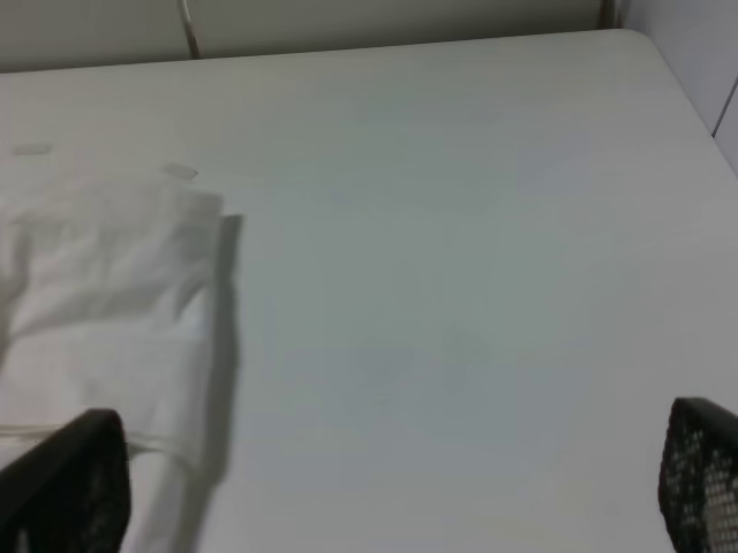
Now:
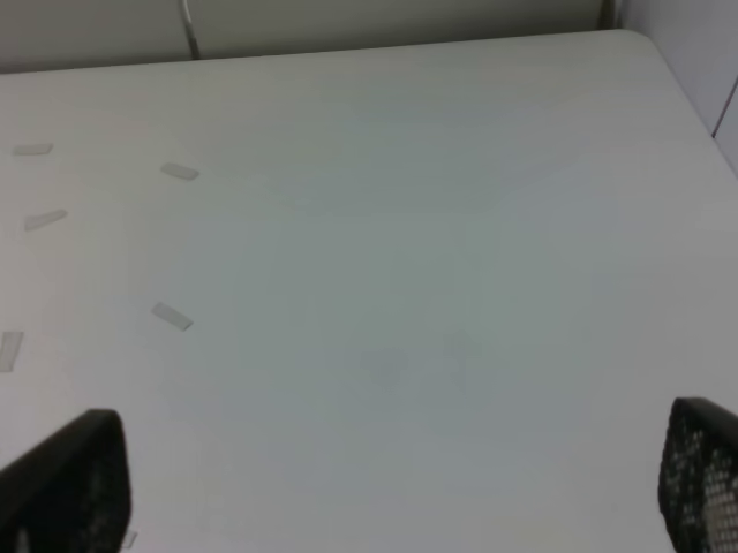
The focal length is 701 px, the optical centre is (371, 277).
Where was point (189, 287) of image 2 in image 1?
[188, 286]
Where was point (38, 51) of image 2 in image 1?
[38, 50]
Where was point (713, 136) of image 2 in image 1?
[712, 135]
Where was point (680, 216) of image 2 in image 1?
[679, 215]
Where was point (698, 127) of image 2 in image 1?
[698, 126]
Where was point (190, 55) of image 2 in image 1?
[190, 54]
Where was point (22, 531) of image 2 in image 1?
on the gripper
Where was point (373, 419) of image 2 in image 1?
[371, 419]
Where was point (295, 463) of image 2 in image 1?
[293, 463]
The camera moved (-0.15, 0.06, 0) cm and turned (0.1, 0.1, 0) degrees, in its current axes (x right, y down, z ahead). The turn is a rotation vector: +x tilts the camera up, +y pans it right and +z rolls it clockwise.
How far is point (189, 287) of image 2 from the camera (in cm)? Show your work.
In image 1: (188, 286)
Lens distortion: small
With the camera's turn undone = (188, 286) rotated by (-0.1, -0.1, 0) degrees = (187, 287)
Parallax in x = 187 − 189 = -2 px, too small to triangulate
Depth by eye ≈ 44.0 cm
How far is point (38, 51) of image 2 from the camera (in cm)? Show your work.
In image 1: (38, 50)
Lens distortion: small
With the camera's turn undone = (38, 50) rotated by (-0.1, -0.1, 0) degrees = (37, 51)
Parallax in x = 37 − 38 = -1 px, too small to triangulate
Depth by eye ≈ 64.4 cm
